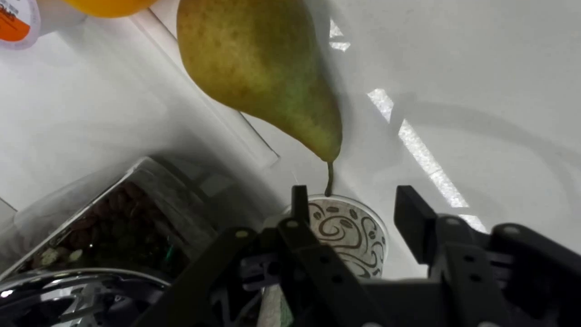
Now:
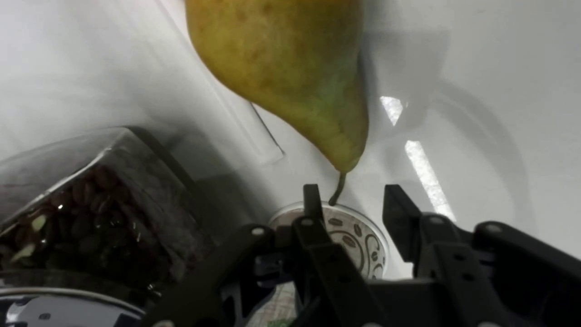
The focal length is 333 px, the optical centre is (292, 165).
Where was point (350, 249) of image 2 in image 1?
[347, 231]
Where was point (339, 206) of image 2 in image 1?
[335, 196]
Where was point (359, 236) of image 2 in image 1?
[355, 218]
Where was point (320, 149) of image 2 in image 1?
[303, 142]
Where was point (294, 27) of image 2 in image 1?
[257, 44]
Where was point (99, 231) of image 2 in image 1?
[133, 231]
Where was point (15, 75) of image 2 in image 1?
[51, 128]
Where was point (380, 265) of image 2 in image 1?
[379, 243]
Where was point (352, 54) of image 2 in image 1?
[310, 60]
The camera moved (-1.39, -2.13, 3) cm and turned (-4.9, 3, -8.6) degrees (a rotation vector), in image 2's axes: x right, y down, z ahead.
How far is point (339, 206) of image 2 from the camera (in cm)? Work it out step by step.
In image 1: (335, 196)
Lens distortion: small
Without the rotation = (335, 196) rotated by (4.9, -3, 8.6) degrees = (314, 172)
Parallax in y = 172 - 206 = -34 px
Pixels from centre = 172 - 165 = 7 px
Depth = (focal length * move down - pixels from centre * move ahead) / parallax = (333 * (-2.13) - 7 * 3) / (-34) = (-709.29 - 21) / (-34) = -730.29 / (-34) = 21.5 cm
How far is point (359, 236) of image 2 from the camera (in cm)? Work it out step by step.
In image 1: (355, 218)
Lens distortion: small
Without the rotation = (355, 218) rotated by (4.9, -3, 8.6) degrees = (330, 196)
Parallax in y = 196 - 236 = -40 px
Pixels from centre = 196 - 165 = 31 px
Depth = (focal length * move down - pixels from centre * move ahead) / parallax = (333 * (-2.13) - 31 * 3) / (-40) = (-709.29 - 93) / (-40) = -802.29 / (-40) = 20.1 cm
